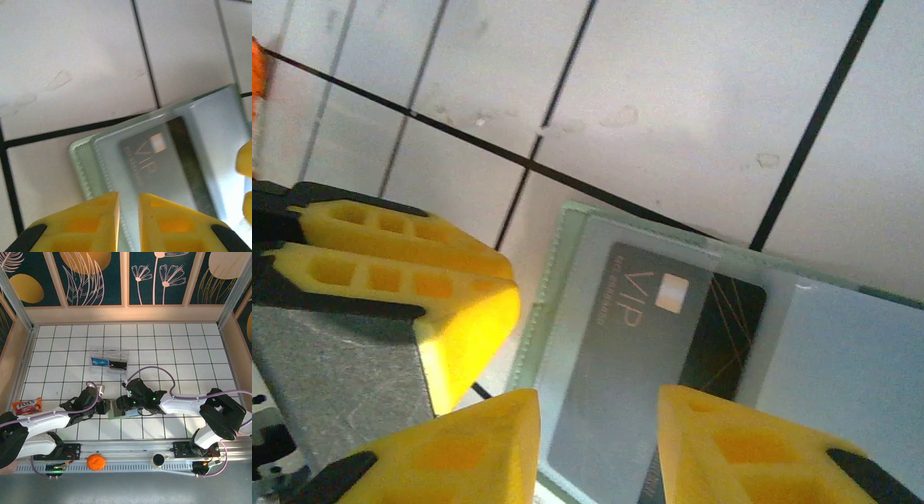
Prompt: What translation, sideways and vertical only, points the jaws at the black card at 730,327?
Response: right by 39 mm, up by 1 mm

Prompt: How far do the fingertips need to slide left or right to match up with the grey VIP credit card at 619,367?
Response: right by 8 mm

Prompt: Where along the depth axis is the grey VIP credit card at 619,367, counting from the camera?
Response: approx. 137 mm

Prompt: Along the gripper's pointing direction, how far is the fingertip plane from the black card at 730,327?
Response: approx. 30 mm

